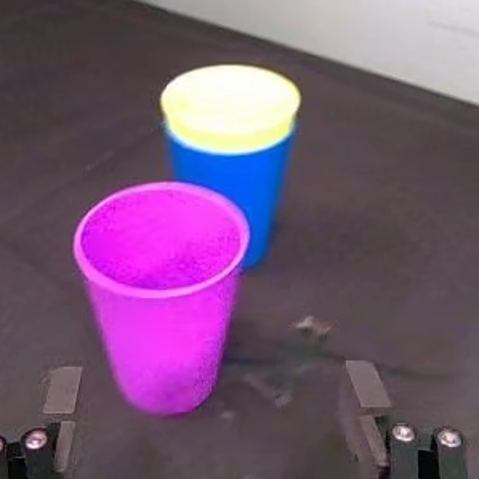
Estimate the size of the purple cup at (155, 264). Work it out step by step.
Actual size ≈ 9.2 cm
Endpoints: (125, 397), (174, 183)
Size in pixels = √((174 - 125)² + (397 - 183)²) = 220 px
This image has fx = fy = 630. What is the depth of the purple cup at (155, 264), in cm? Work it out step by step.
Depth = focal length × actual size / size in pixels = 630 × 9.2 / 220 = 26.3 cm
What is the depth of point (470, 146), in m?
0.43
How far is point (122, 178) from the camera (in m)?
0.41
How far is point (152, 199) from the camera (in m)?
0.26
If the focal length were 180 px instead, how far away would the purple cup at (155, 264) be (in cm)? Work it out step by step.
Depth = focal length × actual size / size in pixels = 180 × 9.2 / 220 = 7.5 cm
